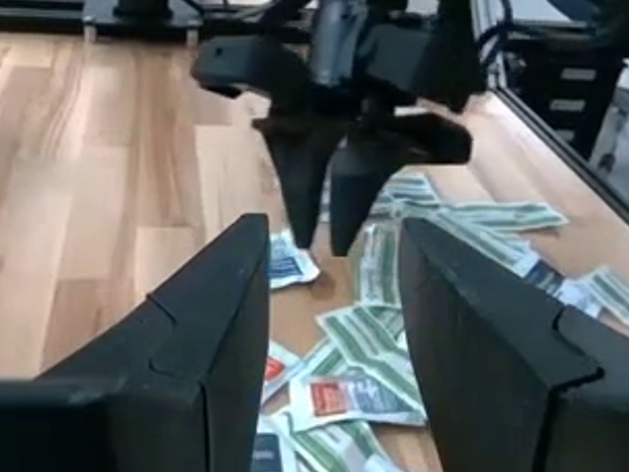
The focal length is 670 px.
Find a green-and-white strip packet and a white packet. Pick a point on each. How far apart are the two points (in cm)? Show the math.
Green-and-white strip packet: pixel (361, 338), depth: about 36.8 cm
White packet: pixel (330, 400), depth: about 32.9 cm
Offset across the image: about 2.7 cm
Depth offset = 36.8 - 32.9 = 3.9 cm
Total distance = sqrt(offset across the image^2 + depth offset^2) = sqrt(2.7^2 + 3.9^2) = 4.7 cm
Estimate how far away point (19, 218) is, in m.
0.435
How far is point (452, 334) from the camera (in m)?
0.083
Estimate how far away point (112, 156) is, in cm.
51.7
